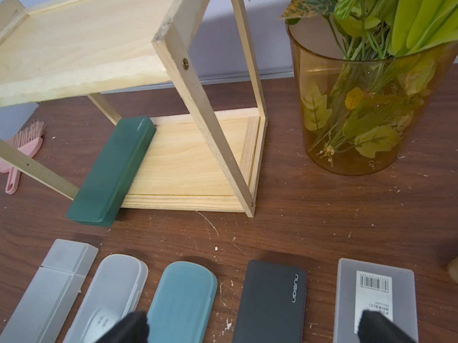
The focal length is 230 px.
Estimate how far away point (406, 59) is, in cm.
17.8
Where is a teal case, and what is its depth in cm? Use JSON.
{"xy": [96, 205], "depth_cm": 37.0}
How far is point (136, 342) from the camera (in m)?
0.087
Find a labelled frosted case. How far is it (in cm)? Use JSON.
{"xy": [114, 291], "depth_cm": 31.9}
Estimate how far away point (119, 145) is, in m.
0.426
